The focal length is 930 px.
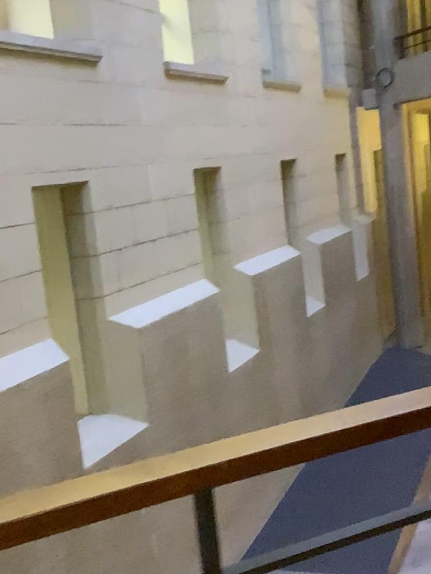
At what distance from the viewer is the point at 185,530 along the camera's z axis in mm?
1707

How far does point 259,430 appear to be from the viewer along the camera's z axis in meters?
1.82

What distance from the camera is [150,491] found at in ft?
5.32

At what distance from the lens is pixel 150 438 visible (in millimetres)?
1819

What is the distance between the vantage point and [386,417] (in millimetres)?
1878
